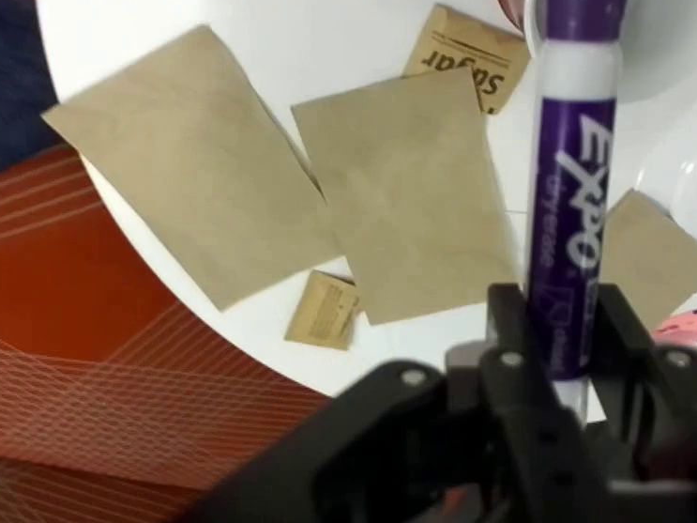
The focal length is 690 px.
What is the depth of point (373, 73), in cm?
38.8
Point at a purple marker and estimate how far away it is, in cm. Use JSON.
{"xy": [557, 188], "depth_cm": 14.1}
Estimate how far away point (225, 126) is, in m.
0.395
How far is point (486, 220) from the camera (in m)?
0.450
